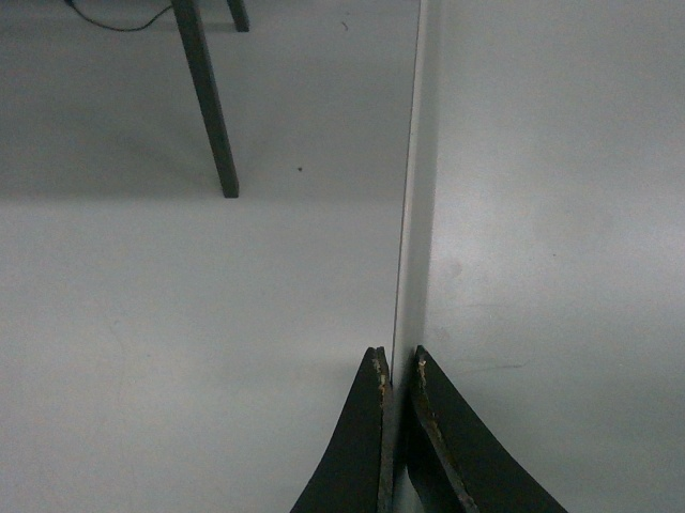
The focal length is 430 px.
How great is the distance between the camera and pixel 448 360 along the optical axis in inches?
4.06

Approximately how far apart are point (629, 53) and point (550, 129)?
0.116ft

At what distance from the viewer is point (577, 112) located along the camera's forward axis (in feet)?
0.386

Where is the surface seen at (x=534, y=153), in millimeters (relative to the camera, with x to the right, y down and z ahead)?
(49, -30, 116)

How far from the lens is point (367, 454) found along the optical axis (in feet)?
0.219

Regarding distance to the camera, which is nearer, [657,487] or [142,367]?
[657,487]

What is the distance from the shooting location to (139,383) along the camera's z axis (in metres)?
0.874

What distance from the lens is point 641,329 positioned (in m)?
0.109

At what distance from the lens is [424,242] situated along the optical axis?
0.397 feet

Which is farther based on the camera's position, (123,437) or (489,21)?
(123,437)

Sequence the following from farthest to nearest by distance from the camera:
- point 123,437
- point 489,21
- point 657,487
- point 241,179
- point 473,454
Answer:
point 241,179 > point 123,437 > point 489,21 > point 657,487 > point 473,454

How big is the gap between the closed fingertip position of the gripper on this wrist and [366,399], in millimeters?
23

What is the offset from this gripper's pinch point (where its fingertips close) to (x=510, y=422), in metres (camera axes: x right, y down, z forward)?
(0.029, 0.015, 0.004)

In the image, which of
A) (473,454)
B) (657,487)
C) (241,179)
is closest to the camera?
(473,454)

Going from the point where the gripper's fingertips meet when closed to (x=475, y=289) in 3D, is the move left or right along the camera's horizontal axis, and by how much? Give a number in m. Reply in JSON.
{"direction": "right", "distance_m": 0.022}

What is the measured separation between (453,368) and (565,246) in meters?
0.044

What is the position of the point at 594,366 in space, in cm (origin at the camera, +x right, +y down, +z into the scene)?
(5.9, 2.4, 10.5)

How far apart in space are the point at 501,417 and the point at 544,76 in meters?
0.094

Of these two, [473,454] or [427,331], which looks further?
[427,331]

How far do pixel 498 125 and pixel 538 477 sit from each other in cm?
8.9

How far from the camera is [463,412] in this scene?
7.5cm

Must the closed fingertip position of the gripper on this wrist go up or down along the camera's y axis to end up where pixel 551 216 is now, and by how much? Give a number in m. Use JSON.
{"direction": "up", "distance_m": 0.036}

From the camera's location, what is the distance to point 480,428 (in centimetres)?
7.2

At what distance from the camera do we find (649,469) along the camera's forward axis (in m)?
0.103

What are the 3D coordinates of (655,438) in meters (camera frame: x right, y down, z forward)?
(0.075, 0.043, 0.106)

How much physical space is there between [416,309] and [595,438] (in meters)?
0.052

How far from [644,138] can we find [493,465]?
0.335ft
